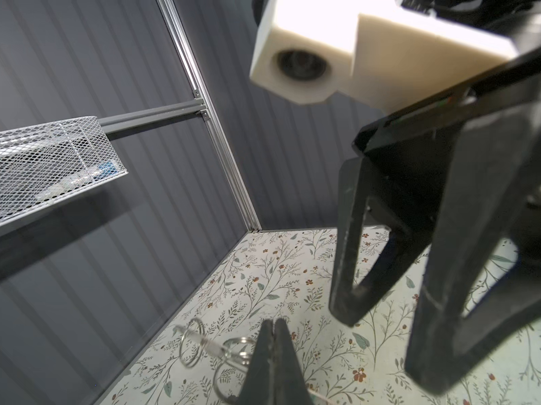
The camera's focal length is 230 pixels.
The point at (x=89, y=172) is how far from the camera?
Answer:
~395 mm
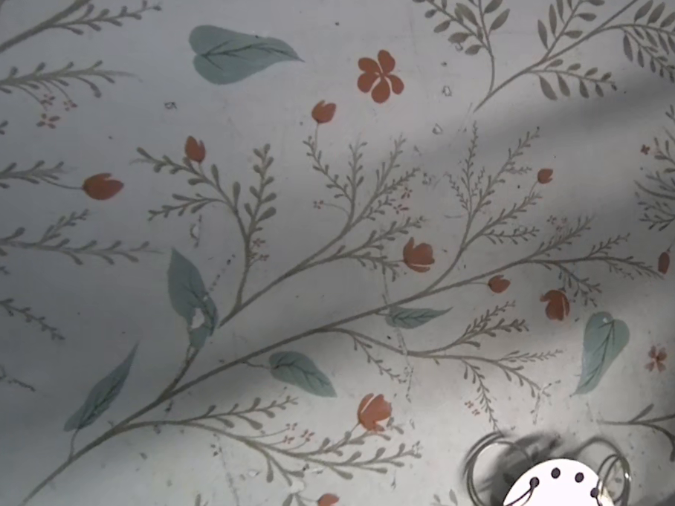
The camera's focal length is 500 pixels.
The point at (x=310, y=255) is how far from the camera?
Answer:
~179 mm
